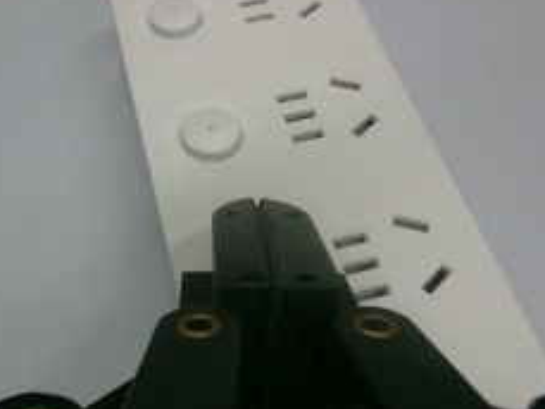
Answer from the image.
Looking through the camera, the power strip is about 12.7 cm away.
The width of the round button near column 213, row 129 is 1.4 cm.
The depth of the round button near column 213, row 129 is 12.4 cm.
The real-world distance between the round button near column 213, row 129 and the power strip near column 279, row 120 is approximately 1.7 cm.
